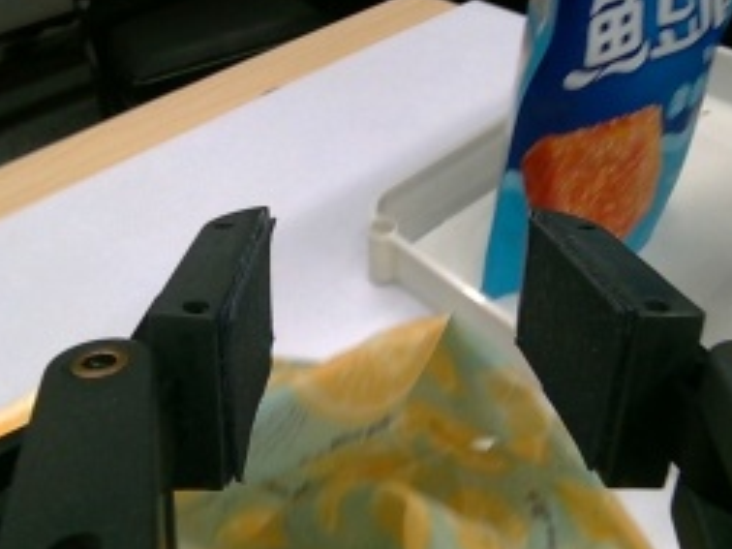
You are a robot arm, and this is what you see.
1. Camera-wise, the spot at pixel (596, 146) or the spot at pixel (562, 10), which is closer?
Of the spot at pixel (596, 146) and the spot at pixel (562, 10), the shallower in depth is the spot at pixel (562, 10).
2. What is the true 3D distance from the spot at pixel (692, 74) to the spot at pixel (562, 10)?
Measured in 3D, the distance from the spot at pixel (692, 74) to the spot at pixel (562, 10) is 95 mm.
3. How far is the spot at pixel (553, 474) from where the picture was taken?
The distance between the lens and the spot at pixel (553, 474) is 205 mm.
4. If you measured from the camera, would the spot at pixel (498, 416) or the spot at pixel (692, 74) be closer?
Looking at the spot at pixel (498, 416) and the spot at pixel (692, 74), what sits nearer the lens is the spot at pixel (498, 416).
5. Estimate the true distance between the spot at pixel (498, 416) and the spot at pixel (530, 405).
The spot at pixel (530, 405) lies at a distance from the spot at pixel (498, 416) of about 11 mm.
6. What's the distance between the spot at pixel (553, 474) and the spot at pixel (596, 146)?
The segment joining the spot at pixel (553, 474) and the spot at pixel (596, 146) has a length of 147 mm.
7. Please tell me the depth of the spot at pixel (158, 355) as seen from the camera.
The spot at pixel (158, 355) has a depth from the camera of 78 mm.
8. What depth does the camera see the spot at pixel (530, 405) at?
The image puts the spot at pixel (530, 405) at a depth of 203 mm.
